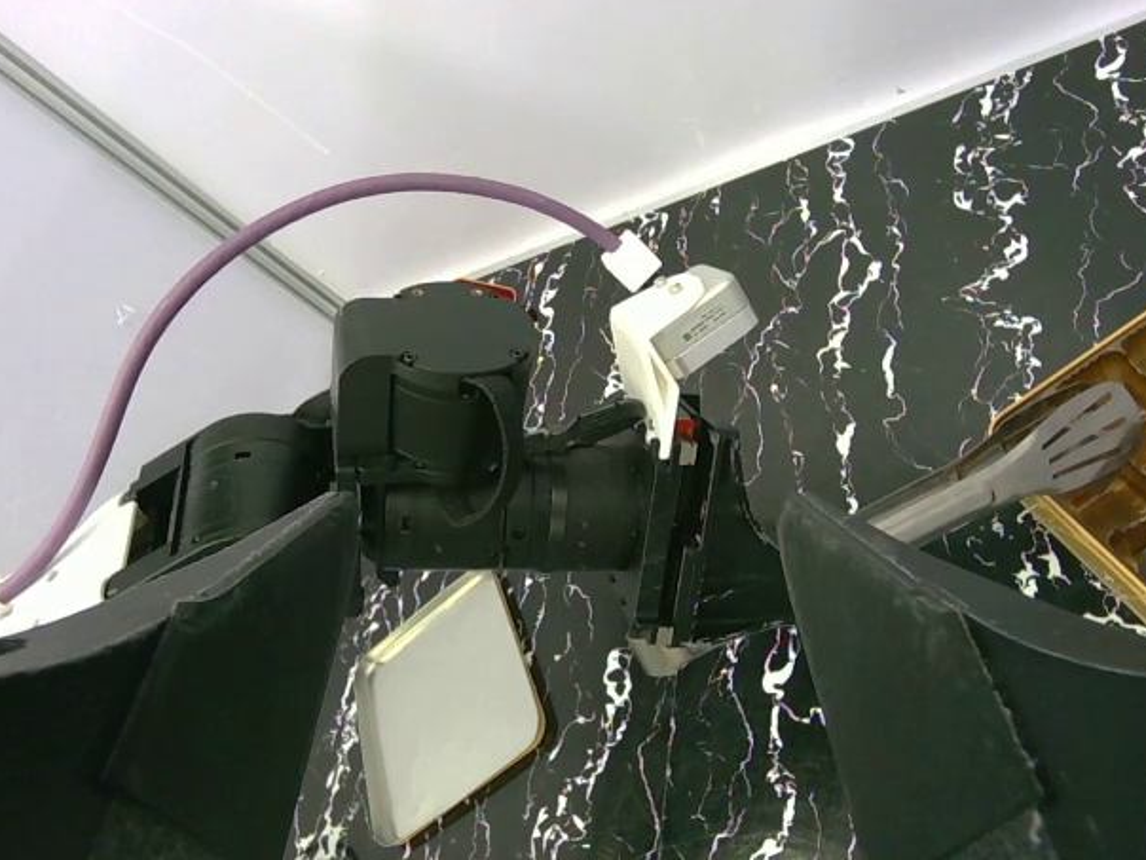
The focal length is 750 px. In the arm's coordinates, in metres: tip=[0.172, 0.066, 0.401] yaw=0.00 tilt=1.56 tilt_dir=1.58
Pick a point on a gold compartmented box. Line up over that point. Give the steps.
Gold compartmented box: at (1112, 519)
Spot straight below the gripper: (984, 820)
Offset right in the image ≈ 0.118 m
Offset up in the image ≈ 0.135 m
Image right, in the arm's axes = (cos(yaw), sin(yaw)) = (cos(0.00), sin(0.00)) = (1.000, 0.000)
Image up, in the arm's axes = (-sin(yaw), cos(yaw)) = (0.000, 1.000)
Move = offset right · image right + offset up · image up = 0.118 · (1.000, 0.000) + 0.135 · (0.000, 1.000) = (0.118, 0.135) m
New position = tip + move = (0.172, 0.066) + (0.118, 0.135) = (0.290, 0.201) m
Distance to move = √(0.118² + 0.135²) = 0.179 m
Lined up before the move (within 0.02 m)? 0.179 ≥ 0.02, so no
